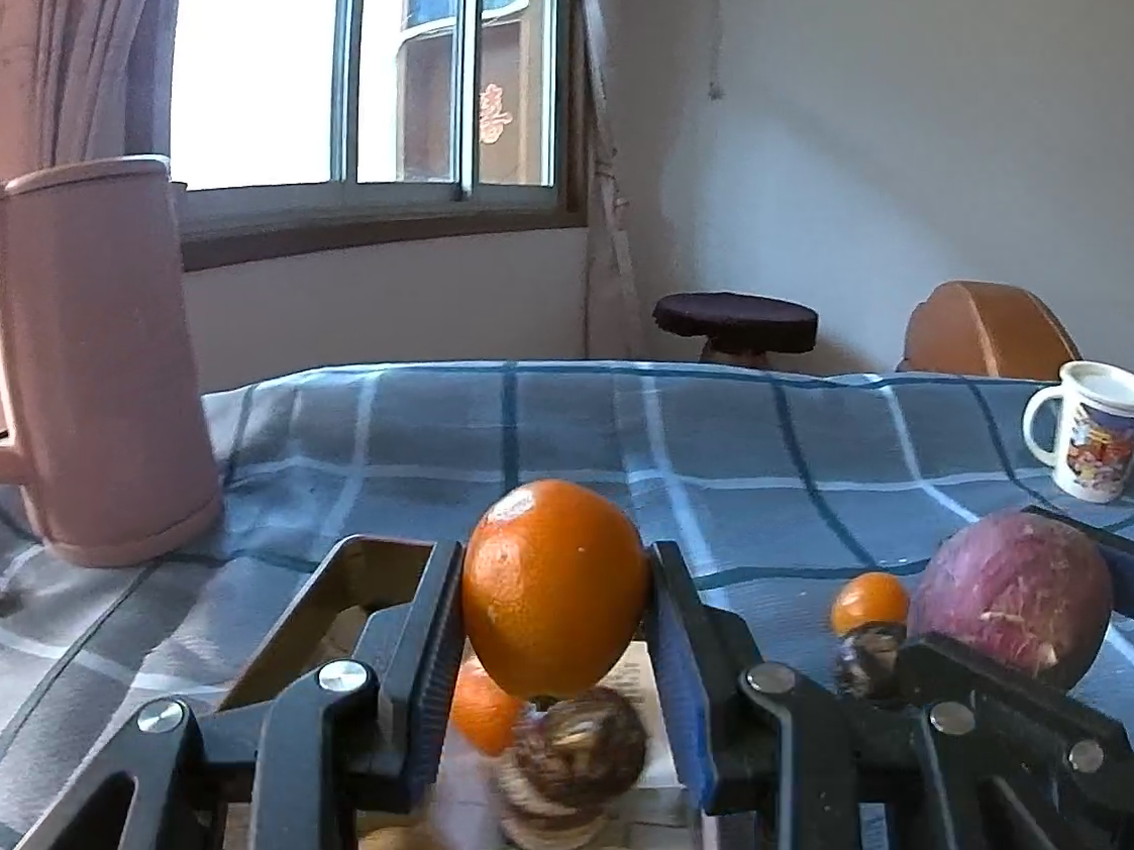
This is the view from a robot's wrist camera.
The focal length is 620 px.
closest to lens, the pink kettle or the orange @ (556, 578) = the orange
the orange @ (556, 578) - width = 0.032 metres
